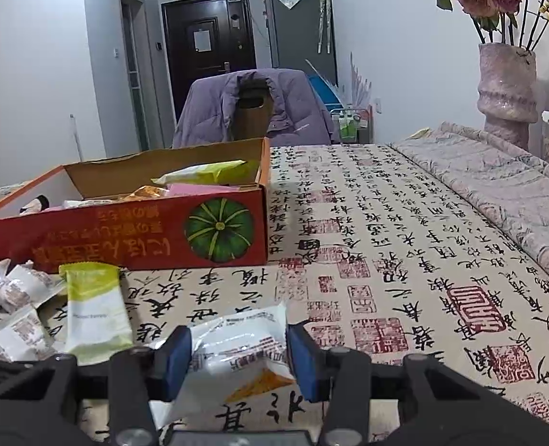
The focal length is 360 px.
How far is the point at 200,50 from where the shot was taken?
4396mm

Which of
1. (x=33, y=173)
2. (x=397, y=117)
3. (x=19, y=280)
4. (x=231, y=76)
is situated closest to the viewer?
(x=19, y=280)

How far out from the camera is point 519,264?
281 millimetres

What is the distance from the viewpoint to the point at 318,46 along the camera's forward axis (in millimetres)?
2876

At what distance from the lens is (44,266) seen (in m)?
0.313

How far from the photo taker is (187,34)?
4.298 metres

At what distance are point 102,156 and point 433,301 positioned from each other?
9.814ft

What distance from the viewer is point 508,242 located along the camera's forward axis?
1.049 ft

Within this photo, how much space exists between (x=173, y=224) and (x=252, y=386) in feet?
0.644

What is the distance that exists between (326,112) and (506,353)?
122.1 cm

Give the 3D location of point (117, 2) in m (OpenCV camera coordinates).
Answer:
(-1.509, -2.293, 2.864)

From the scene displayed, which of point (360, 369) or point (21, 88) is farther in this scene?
point (21, 88)

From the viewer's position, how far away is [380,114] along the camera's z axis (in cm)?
187.6

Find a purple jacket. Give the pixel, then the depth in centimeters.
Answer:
(207,110), 126.6 centimeters

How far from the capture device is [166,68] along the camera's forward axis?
4.428 meters

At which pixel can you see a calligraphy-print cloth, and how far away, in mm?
(407, 288), 267 mm

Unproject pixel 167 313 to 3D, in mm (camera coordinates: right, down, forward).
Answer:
(-81, 68, 255)

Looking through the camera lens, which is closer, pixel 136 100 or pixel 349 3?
pixel 349 3

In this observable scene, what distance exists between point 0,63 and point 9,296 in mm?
3361
